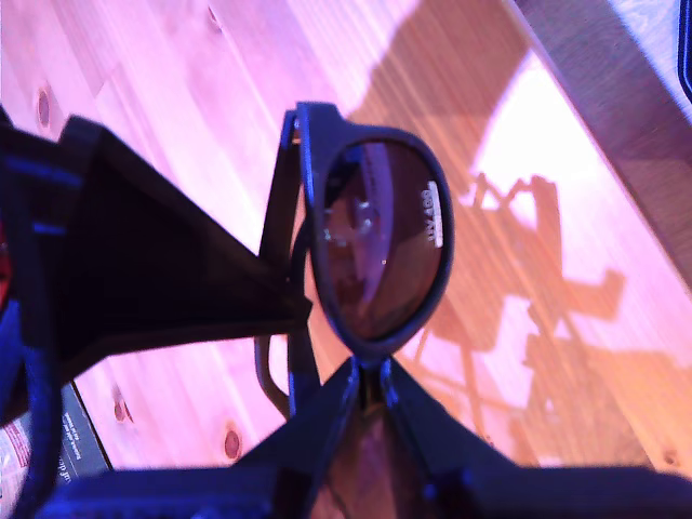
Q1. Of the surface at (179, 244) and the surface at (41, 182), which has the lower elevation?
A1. The surface at (179, 244)

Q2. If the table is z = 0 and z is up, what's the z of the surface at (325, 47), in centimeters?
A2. 0.0 cm

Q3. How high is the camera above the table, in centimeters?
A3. 21.3 cm

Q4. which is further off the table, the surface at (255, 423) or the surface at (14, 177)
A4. The surface at (14, 177)

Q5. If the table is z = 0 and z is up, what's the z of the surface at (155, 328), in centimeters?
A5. 14.6 cm

